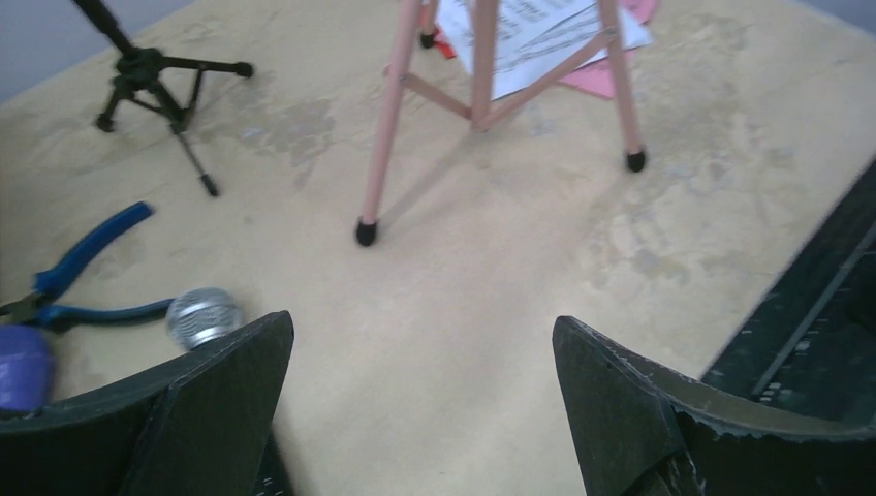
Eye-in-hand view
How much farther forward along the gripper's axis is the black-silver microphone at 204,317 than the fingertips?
10.1 cm
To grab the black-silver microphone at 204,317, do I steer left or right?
left
